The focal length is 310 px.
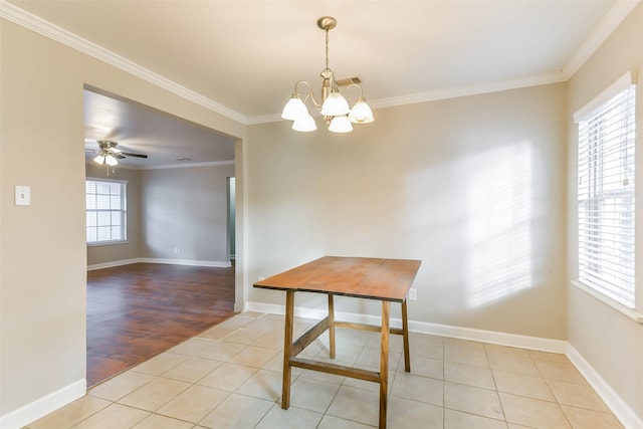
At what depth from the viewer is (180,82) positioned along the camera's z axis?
9.54 feet

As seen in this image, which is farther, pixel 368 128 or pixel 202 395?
pixel 368 128

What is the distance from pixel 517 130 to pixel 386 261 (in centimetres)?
176

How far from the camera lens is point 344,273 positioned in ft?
7.13

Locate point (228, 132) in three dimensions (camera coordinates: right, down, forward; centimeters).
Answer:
(-112, -99, 371)

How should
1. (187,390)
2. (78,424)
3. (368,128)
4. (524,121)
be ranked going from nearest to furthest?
(78,424) < (187,390) < (524,121) < (368,128)

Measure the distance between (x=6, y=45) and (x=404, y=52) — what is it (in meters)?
2.56

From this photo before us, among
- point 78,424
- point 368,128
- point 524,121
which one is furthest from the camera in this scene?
point 368,128

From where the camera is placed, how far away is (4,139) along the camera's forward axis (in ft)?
5.92

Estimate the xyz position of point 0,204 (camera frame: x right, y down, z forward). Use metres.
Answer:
(-1.86, -0.06, 1.79)

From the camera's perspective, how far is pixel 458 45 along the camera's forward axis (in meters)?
2.28

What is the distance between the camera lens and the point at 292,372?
8.14 feet

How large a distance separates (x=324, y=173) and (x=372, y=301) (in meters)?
1.57

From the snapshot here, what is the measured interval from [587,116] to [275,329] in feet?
11.1

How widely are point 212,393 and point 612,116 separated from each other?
3336mm

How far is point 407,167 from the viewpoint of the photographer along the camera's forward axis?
3268mm

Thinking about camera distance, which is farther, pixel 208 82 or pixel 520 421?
pixel 208 82

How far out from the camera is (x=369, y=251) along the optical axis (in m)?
3.42

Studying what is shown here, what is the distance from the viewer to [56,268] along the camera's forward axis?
2055 mm

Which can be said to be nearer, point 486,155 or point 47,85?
point 47,85

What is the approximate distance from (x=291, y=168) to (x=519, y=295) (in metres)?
2.75

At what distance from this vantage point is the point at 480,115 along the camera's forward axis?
3.01 metres

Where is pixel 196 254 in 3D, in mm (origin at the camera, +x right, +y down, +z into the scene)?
(-3070, 986, 7566)
